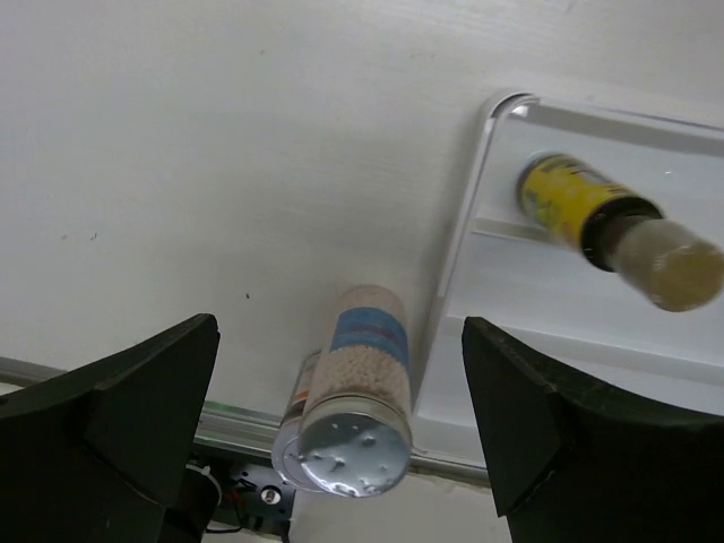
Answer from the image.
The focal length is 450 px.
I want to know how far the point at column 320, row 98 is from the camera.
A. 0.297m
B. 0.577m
A
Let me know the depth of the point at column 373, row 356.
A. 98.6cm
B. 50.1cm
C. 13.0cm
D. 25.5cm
D
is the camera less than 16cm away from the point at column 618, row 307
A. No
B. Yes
A
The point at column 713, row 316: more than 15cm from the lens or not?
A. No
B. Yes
B
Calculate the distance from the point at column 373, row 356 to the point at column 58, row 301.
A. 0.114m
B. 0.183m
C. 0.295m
C
